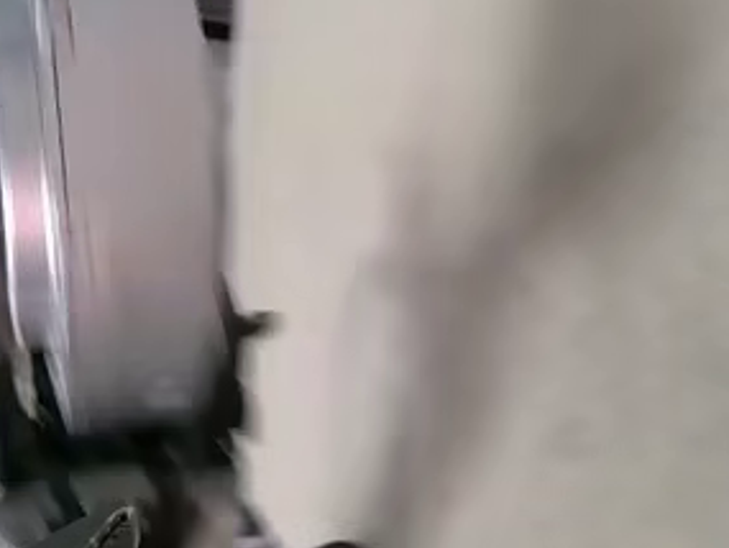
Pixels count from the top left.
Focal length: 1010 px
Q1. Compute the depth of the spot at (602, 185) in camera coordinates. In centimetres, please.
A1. In this image, the depth of the spot at (602, 185) is roughly 22.2 cm.

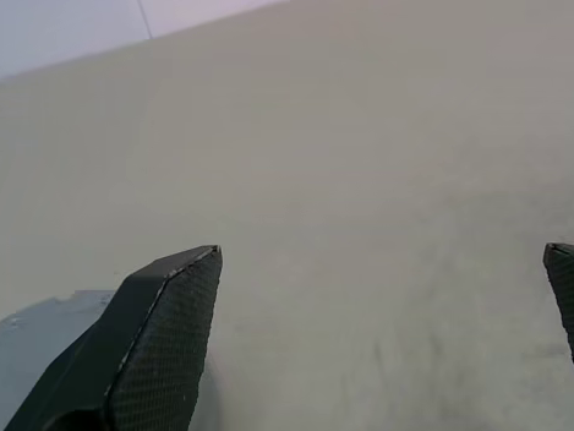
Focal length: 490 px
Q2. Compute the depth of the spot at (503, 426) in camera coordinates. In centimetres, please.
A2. In this image, the depth of the spot at (503, 426) is roughly 14.2 cm.

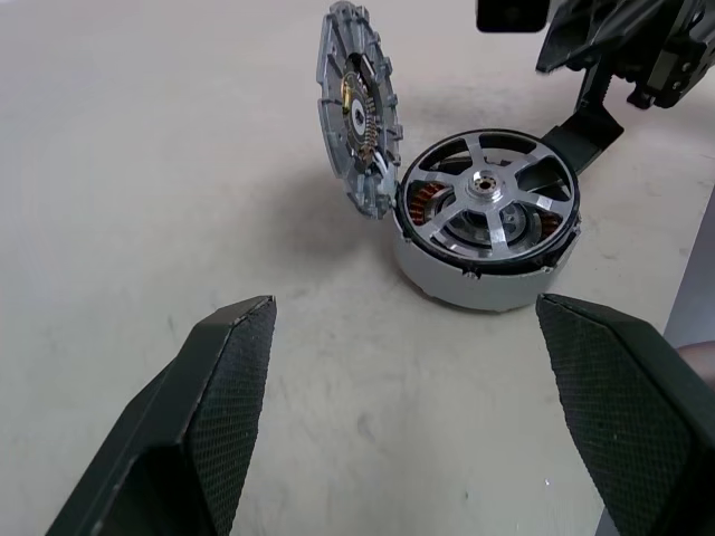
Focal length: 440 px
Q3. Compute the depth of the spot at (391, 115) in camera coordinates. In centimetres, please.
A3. In this image, the depth of the spot at (391, 115) is roughly 19.4 cm.

